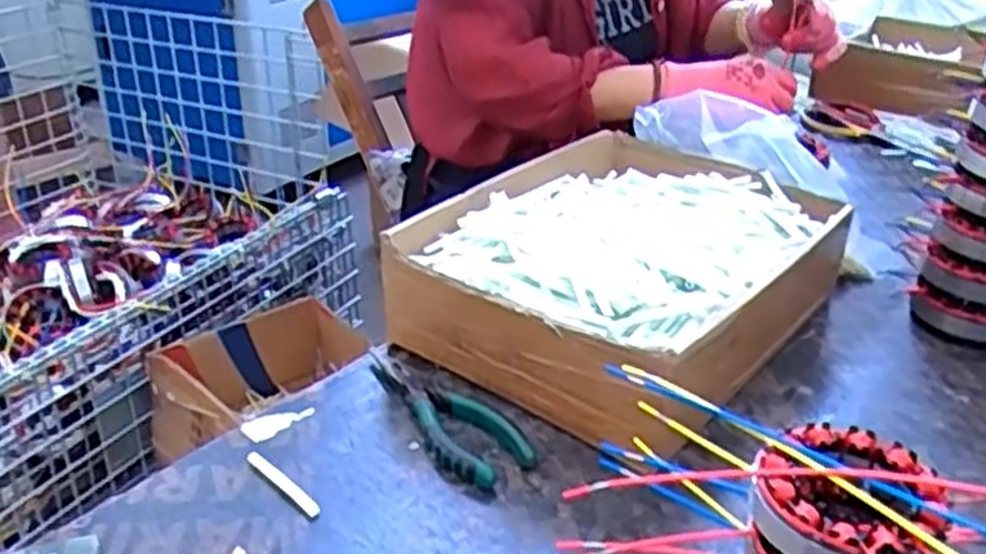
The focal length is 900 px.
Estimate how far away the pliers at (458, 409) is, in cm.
60.5
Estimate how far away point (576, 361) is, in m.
0.655
